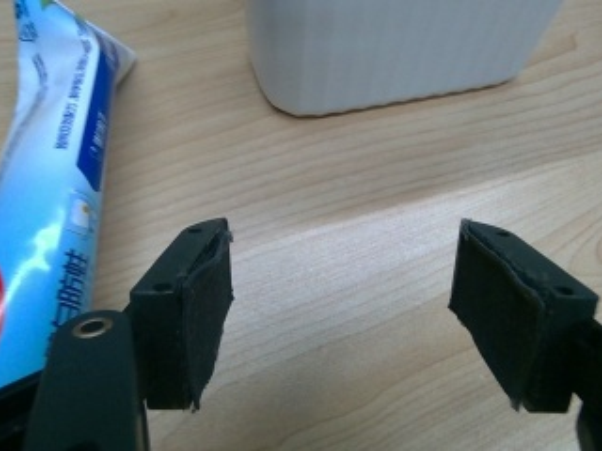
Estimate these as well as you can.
[request] Distance of the tube @ 38,233 from the lens? Report lengths in metres. Use a full sentence.
[reply] The tube @ 38,233 sits 0.117 m from the camera.
[request] Which is further off, pixel 367,265 or pixel 121,66? Use a full sentence.
[reply] As for pixel 367,265 and pixel 121,66, the farther away is pixel 121,66.
[request] Is it more than 0.3 m from the camera to pixel 155,155?
[reply] Nope.
[request] Estimate the distance that separates pixel 155,155 and the tube @ 38,233. Report lengths in metres. Use a full sentence.
[reply] Pixel 155,155 and the tube @ 38,233 are 0.073 m apart.
[request] Looking at this photo, what's the depth of pixel 565,416? Report lengths in metres. Use a full sentence.
[reply] Pixel 565,416 lies at roughly 0.131 m from the camera.
